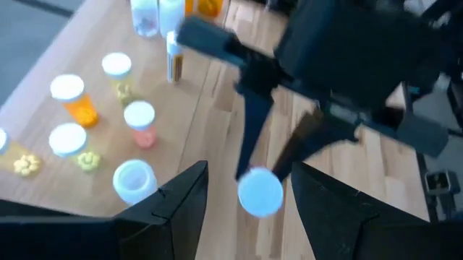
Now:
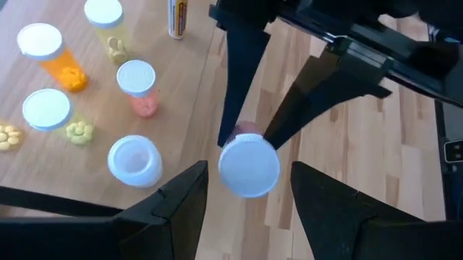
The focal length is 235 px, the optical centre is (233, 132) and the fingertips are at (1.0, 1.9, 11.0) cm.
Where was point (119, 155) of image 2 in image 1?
[122, 175]
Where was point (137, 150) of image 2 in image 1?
[138, 172]
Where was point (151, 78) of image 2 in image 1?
[151, 115]
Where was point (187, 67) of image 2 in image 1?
[182, 106]
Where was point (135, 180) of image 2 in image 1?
[134, 197]
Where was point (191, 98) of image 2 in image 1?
[184, 132]
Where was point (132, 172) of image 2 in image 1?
[132, 190]
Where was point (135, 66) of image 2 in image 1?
[138, 105]
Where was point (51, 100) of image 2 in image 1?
[72, 131]
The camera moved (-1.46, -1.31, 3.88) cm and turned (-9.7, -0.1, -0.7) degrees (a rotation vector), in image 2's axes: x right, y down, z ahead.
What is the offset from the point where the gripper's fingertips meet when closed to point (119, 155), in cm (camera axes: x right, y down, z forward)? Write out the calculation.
Match in image 1: (122, 175)
Lens distortion: small
With the camera's turn undone = (122, 175) rotated by (9.7, 0.1, 0.7) degrees = (124, 133)
Shift in y = 133 - 155 = -22 px
Pixels from centre = 133 - 132 = 1 px
Depth = (focal length · move down - pixels from centre · move ahead) / shift = (235 · (-1.31) - 1 · 3.88) / (-22) = (-307.85 - 3.88) / (-22) = -311.73 / (-22) = 14.2 cm
Right of the camera = (x - centre x) · depth / focal length = (119 - 233) · 14.2 / 235 = -6.9 cm
Down from the camera = (y - centre y) · depth / focal length = (155 - 132) · 14.2 / 235 = 1.4 cm
Offset = (right, down, depth) - fingertips = (-6.9, 1.4, 14.2) - (1.0, 1.9, 11.0) = (-7.9, -0.5, 3.2) cm
If I closed now, would that point be between the fingertips? no
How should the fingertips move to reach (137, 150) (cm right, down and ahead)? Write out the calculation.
Match in image 1: (138, 172)
Lens distortion: small
With the camera's turn undone = (138, 172) rotated by (9.7, 0.1, 0.7) degrees = (140, 131)
Shift in y = 131 - 150 = -19 px
Pixels from centre = 131 - 132 = -1 px
Depth = (focal length · move down - pixels from centre · move ahead) / shift = (235 · (-1.31) - (-1) · 3.88) / (-19) = (-307.85 - (-3.88)) / (-19) = -303.97 / (-19) = 16.0 cm
Right of the camera = (x - centre x) · depth / focal length = (137 - 233) · 16.0 / 235 = -6.5 cm
Down from the camera = (y - centre y) · depth / focal length = (150 - 132) · 16.0 / 235 = 1.2 cm
Offset = (right, down, depth) - fingertips = (-6.5, 1.2, 16.0) - (1.0, 1.9, 11.0) = (-7.5, -0.7, 5.0) cm
If I closed now, would that point be between the fingertips? no
